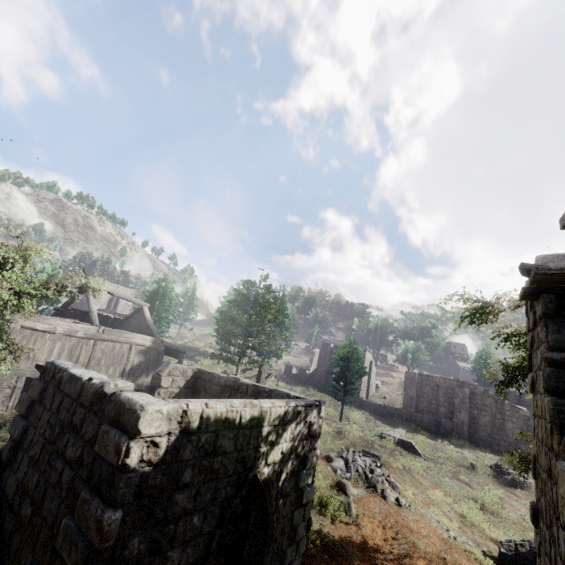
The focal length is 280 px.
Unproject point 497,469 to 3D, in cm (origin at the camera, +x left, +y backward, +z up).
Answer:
(-1694, -2227, -1472)

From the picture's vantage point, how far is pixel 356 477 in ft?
49.1

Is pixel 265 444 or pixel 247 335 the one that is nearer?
pixel 265 444

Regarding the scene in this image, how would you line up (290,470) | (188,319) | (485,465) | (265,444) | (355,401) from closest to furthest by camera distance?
(265,444), (290,470), (485,465), (355,401), (188,319)

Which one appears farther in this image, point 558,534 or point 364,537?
point 364,537

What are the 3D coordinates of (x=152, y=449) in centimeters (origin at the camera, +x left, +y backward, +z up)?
(189, -410, -243)

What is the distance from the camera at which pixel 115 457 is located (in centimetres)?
384

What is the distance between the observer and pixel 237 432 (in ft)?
18.1

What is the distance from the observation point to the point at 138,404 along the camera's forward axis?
4004 mm

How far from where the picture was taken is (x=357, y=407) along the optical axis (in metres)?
34.0

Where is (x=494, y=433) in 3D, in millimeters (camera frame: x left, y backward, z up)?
(-21009, -27953, -14894)

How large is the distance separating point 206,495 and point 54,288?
1014 centimetres

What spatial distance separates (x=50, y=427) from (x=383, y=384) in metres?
52.2

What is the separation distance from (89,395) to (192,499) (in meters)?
2.45

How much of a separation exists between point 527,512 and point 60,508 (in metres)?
24.9

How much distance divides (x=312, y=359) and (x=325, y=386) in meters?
9.83

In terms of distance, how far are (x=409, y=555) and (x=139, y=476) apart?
1161cm

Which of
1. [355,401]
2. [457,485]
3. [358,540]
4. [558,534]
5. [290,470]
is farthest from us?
[355,401]

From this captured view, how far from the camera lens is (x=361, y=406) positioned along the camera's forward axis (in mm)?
34250

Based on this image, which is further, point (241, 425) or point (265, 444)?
point (265, 444)

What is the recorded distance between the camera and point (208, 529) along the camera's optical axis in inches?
195

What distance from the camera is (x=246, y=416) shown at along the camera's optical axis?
5.72 meters

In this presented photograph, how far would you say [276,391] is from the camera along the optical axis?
911 centimetres
